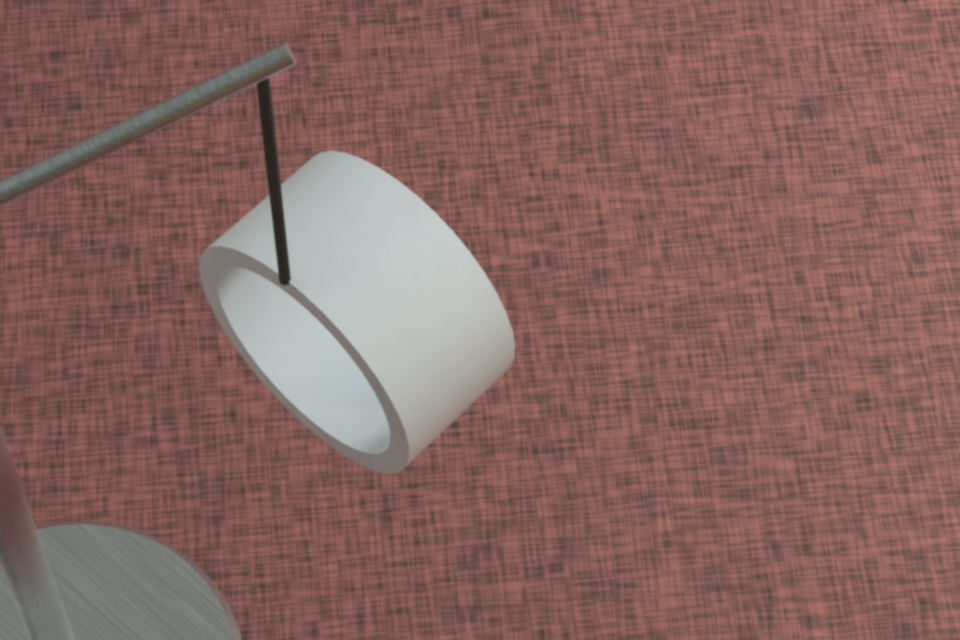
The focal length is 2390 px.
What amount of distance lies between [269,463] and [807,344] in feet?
0.750

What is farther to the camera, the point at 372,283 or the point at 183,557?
the point at 183,557

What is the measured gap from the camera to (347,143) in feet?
3.420

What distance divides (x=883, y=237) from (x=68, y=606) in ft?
1.234

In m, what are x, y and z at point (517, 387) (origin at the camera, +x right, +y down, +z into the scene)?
(0.015, 0.028, 0.983)

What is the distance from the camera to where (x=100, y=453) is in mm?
966

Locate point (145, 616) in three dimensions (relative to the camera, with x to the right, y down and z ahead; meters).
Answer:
(-0.128, 0.114, 0.915)

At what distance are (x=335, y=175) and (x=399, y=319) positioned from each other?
5.3 cm

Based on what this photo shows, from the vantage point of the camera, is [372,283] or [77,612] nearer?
[372,283]

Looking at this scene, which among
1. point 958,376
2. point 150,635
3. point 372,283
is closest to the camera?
point 372,283

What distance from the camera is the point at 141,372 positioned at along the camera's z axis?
0.984 meters

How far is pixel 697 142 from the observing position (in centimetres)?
104.5

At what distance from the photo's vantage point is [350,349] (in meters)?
0.708

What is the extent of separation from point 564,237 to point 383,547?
0.535ft

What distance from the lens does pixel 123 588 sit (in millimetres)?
921

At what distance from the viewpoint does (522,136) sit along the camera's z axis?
3.430 feet

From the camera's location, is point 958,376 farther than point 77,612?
Yes

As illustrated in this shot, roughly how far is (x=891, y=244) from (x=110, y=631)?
0.367 meters

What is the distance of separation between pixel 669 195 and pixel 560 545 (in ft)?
0.568

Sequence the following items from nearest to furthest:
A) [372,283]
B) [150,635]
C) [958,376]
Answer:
[372,283] → [150,635] → [958,376]

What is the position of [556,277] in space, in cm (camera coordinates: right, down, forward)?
(3.2, -1.8, 101.0)

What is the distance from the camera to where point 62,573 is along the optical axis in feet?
3.031

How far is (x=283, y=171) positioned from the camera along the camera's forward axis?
1035 mm
